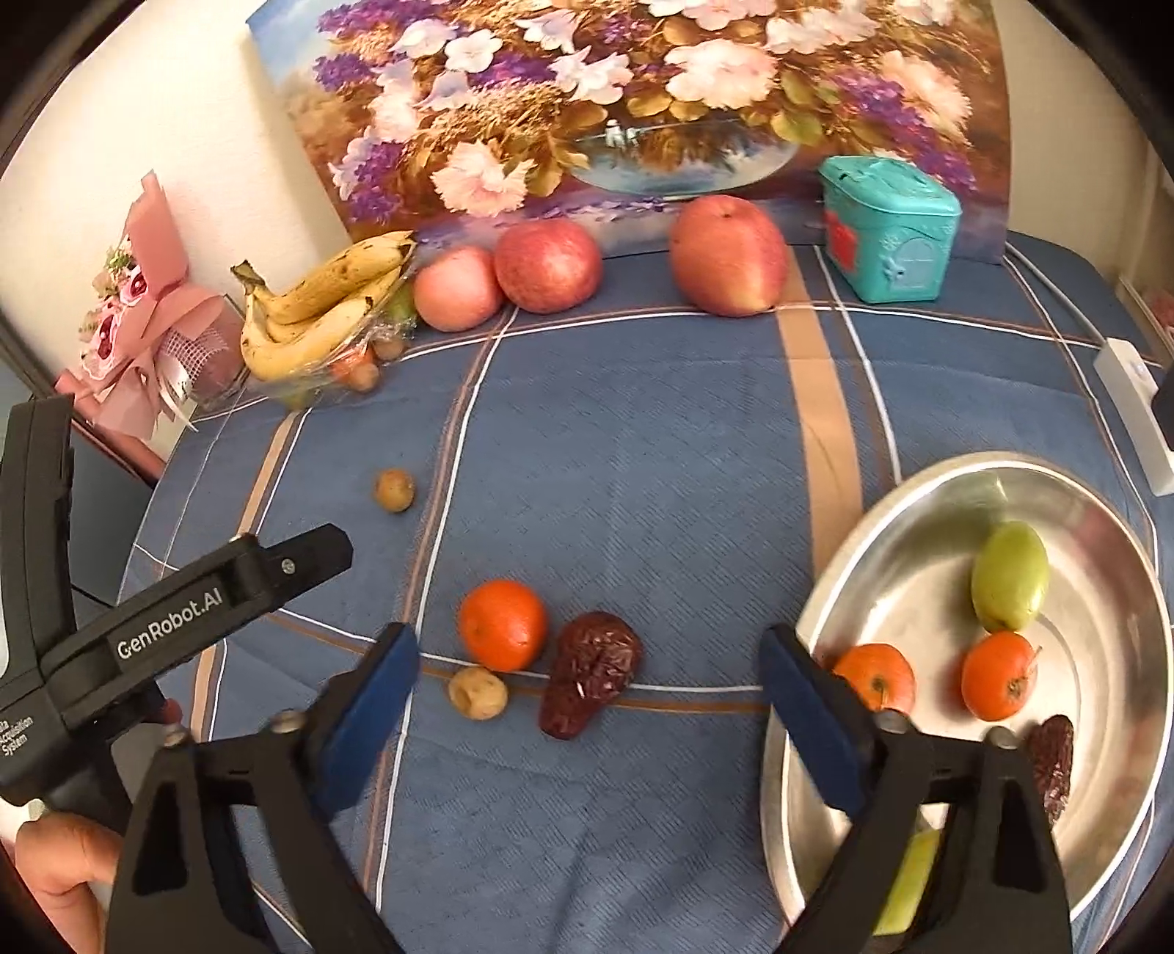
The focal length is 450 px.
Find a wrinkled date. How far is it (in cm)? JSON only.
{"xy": [596, 660], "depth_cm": 15.8}
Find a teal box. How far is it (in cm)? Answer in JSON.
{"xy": [890, 216], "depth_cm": 16.9}
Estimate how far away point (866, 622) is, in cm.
15.1
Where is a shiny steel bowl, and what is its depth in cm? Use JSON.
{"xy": [894, 584], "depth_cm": 15.3}
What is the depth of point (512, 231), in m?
0.277
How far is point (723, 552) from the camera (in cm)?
18.7
